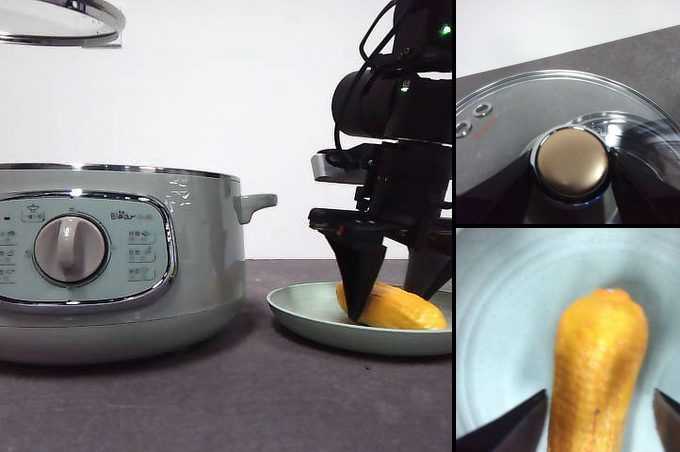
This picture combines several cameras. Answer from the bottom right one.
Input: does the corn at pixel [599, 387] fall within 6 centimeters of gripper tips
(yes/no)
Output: Yes.
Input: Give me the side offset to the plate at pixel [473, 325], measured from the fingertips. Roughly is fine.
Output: I'd say 3 inches to the left.
